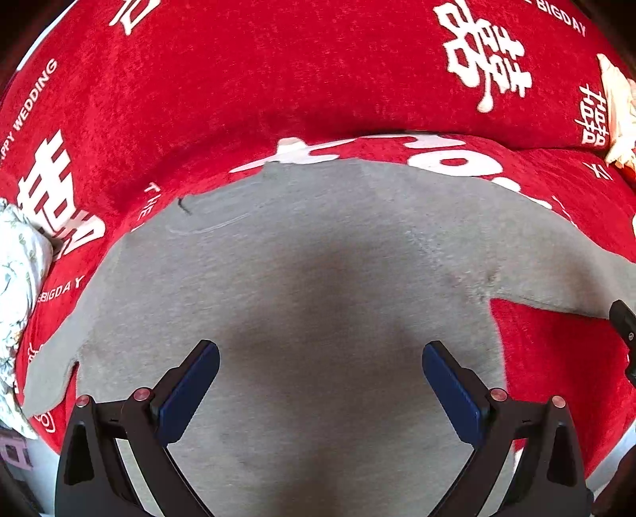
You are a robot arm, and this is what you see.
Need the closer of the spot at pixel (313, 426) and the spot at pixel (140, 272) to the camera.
spot at pixel (313, 426)
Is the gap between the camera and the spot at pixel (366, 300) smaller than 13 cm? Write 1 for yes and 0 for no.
0
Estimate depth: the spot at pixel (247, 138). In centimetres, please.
28.5
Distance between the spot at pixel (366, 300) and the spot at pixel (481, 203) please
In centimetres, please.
15.2
